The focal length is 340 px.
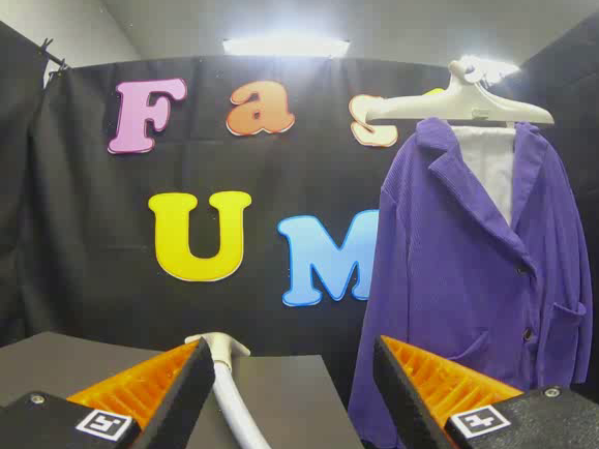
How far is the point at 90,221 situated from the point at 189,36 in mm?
2182

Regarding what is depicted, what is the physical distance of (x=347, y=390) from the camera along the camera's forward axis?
3.211 ft

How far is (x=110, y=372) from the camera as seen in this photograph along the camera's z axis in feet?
1.29

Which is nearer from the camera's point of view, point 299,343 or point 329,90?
point 299,343

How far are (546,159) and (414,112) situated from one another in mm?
264

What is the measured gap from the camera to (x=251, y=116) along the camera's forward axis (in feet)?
3.48

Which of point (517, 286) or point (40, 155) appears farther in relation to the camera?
point (40, 155)

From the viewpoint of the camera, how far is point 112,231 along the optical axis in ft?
3.01

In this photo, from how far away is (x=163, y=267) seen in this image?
3.152ft

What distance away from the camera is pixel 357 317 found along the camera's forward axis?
3.339 feet

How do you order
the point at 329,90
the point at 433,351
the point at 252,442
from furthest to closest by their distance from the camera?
1. the point at 329,90
2. the point at 433,351
3. the point at 252,442

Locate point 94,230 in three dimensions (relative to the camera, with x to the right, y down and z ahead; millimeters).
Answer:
(-620, 31, 899)

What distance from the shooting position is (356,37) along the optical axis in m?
2.35

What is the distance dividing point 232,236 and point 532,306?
2.705 feet

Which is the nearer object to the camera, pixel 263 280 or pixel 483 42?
pixel 263 280

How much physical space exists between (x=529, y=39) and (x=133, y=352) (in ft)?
11.11

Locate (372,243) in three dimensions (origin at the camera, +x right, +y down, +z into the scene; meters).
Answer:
(0.228, 0.070, 1.036)

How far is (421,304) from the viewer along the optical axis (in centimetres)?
45.0

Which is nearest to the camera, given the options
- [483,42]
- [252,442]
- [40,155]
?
[252,442]

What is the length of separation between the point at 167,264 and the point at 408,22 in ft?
8.30

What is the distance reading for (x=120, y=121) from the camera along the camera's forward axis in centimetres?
95.6

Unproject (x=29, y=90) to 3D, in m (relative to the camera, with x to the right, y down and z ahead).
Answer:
(-0.941, -0.510, 0.808)

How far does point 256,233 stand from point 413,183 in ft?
2.05
